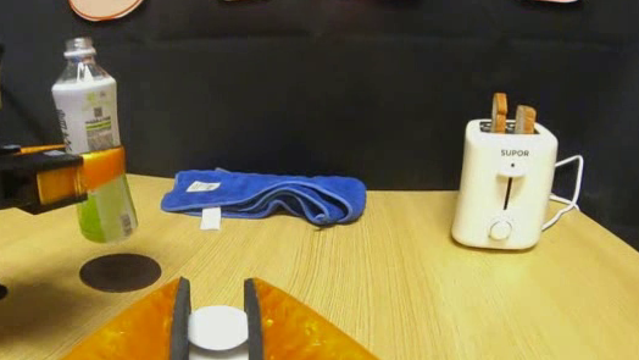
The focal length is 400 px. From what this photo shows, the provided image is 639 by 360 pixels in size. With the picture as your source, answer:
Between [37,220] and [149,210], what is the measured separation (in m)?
0.193

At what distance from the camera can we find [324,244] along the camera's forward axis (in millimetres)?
521

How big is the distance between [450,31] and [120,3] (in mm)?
633

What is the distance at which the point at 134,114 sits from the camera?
708 millimetres

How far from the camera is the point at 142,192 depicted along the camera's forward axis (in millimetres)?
685

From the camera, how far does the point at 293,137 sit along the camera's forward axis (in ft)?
2.244

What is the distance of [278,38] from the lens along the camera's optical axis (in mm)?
616

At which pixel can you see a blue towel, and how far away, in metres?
(276, 197), 0.611 metres

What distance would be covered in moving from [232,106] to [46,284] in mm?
468

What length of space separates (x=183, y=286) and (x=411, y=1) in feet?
1.911

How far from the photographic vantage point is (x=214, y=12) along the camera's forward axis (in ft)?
2.010

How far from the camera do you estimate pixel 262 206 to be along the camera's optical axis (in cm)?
61.5

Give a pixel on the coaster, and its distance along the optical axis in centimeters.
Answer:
[121, 271], 40.5 centimeters

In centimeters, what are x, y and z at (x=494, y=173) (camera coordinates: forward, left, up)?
(43.3, -21.1, -0.1)

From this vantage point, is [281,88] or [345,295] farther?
[281,88]

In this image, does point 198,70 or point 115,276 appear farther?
point 198,70

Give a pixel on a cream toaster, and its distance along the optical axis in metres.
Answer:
(504,184), 0.430 metres

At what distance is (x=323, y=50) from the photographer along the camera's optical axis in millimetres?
612

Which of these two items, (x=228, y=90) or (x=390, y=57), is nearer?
(x=390, y=57)

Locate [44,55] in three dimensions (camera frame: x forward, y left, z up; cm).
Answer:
(68.8, 62.8, 31.3)
